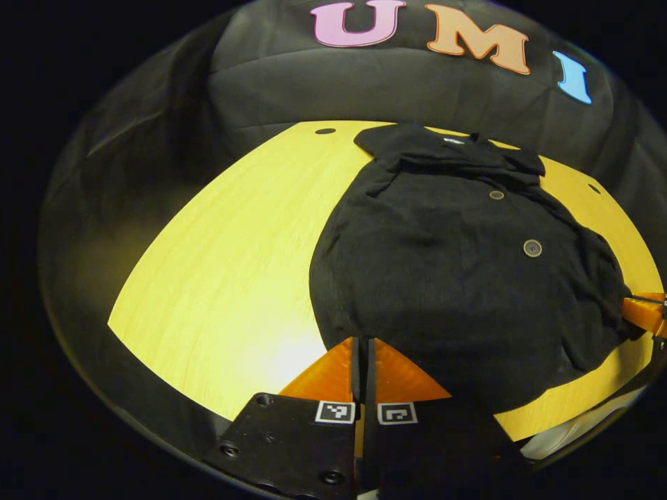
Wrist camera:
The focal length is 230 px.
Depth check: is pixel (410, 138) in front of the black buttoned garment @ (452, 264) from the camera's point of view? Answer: No.
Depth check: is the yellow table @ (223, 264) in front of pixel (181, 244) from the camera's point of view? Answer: Yes.
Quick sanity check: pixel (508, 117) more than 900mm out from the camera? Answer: No.
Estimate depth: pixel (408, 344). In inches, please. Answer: 5in.
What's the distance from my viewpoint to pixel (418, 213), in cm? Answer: 21cm.
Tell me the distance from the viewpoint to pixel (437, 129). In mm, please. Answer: 492mm.
